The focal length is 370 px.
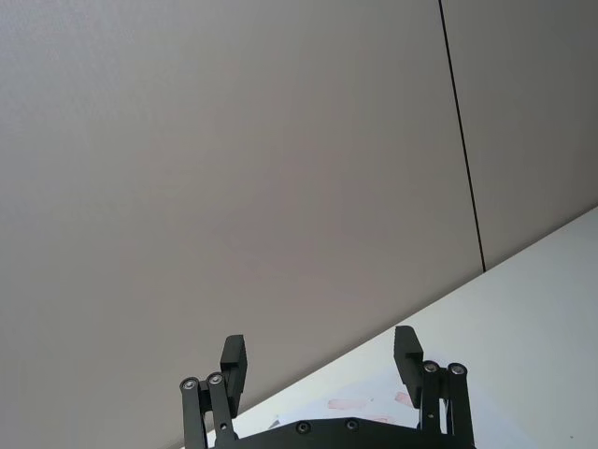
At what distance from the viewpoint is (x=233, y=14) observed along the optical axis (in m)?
0.35

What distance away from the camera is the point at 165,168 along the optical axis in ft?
1.12

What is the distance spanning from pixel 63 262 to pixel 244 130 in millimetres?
202

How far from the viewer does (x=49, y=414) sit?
1.073 feet

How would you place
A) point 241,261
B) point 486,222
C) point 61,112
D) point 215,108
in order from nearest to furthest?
point 61,112 → point 215,108 → point 241,261 → point 486,222

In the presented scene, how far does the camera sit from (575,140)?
0.58 meters

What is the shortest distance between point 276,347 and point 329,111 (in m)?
0.27

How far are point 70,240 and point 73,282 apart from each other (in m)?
0.04

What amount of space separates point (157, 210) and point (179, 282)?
0.07 metres

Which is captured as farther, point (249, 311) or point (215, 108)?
point (249, 311)

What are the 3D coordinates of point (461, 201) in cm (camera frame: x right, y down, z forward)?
(22.0, -2.4, 50.4)

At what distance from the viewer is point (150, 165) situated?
1.099 feet

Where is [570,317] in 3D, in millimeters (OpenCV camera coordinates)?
(297, 109, 402)

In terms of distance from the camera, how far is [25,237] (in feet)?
0.99

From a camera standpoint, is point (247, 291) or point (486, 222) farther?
point (486, 222)

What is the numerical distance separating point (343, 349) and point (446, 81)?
14.16 inches

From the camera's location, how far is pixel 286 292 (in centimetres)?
41.2

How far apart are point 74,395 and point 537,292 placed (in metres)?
0.52

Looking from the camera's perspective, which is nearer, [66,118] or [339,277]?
[66,118]

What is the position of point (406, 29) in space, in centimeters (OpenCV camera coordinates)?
(12.5, -22.2, 42.9)

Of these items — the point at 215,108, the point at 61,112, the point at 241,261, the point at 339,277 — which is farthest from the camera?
the point at 339,277

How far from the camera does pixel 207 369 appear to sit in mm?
384

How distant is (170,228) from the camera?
13.77 inches
